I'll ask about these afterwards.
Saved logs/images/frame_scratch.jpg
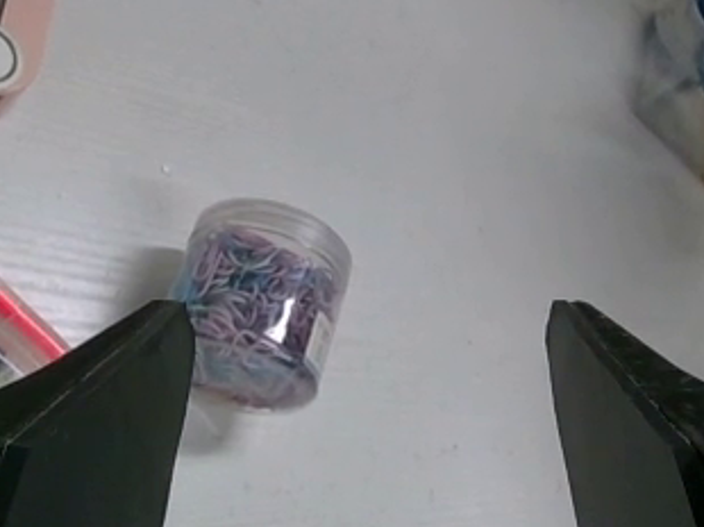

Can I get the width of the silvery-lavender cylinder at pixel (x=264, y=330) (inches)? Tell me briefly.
The width across the silvery-lavender cylinder at pixel (x=264, y=330) works out to 2.1 inches.
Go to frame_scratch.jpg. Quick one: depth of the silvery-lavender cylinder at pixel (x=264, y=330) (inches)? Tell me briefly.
The silvery-lavender cylinder at pixel (x=264, y=330) sits 11.2 inches from the camera.
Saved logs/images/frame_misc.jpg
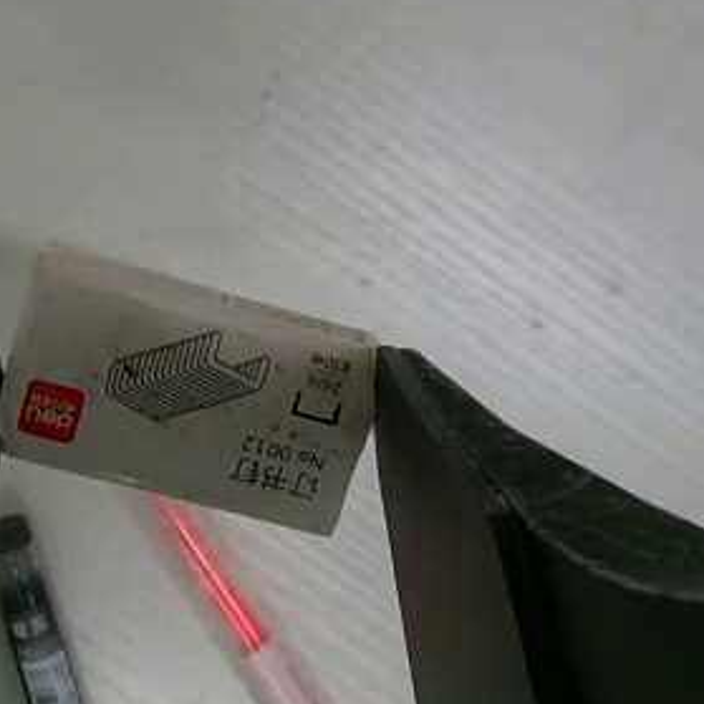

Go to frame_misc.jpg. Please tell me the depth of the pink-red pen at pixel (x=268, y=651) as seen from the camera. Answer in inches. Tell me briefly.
The pink-red pen at pixel (x=268, y=651) lies at roughly 8.3 inches from the camera.
